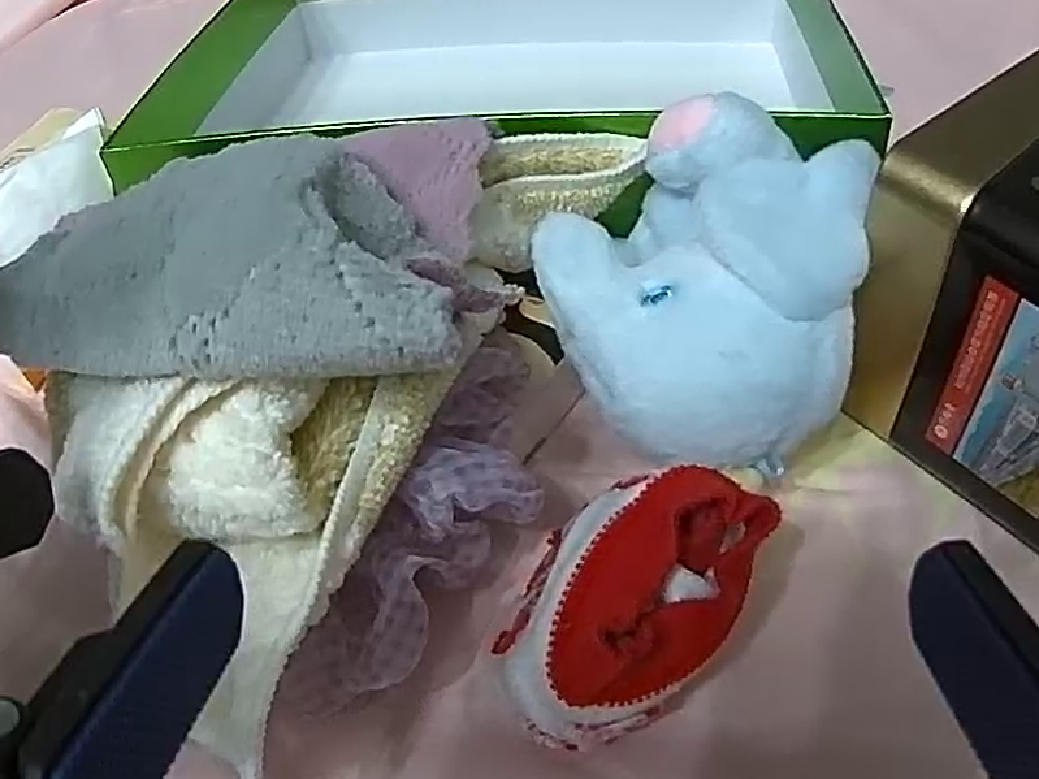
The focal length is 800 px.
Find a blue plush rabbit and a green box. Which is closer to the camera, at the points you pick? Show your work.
Blue plush rabbit: at (708, 330), depth ≈ 17.9 cm
Green box: at (549, 25), depth ≈ 41.1 cm
Depths: 17.9 < 41.1
Closer: blue plush rabbit
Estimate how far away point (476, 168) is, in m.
0.21
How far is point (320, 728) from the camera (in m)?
0.17
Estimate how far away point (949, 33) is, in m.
0.42
